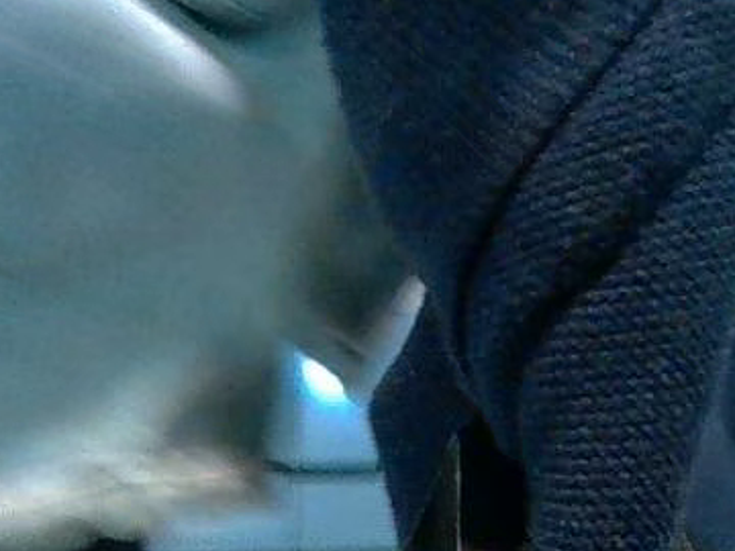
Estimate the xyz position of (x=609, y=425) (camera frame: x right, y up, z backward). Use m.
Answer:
(0.019, -0.012, -0.064)

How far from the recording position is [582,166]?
0.210ft

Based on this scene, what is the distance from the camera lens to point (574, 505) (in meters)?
0.065

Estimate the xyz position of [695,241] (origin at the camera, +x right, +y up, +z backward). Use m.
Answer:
(0.024, 0.003, -0.059)

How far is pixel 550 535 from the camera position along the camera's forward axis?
6.6 cm

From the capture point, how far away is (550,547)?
0.215 feet

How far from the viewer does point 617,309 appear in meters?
0.062

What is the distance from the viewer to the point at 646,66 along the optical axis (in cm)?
6.3

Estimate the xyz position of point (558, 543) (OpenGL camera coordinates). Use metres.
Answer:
(0.016, -0.022, -0.065)

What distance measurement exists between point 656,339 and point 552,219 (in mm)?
13

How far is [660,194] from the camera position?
0.201 feet

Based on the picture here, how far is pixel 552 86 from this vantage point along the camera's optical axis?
67 millimetres

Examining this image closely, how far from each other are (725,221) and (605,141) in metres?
0.012

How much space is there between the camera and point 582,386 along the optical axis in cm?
6.5
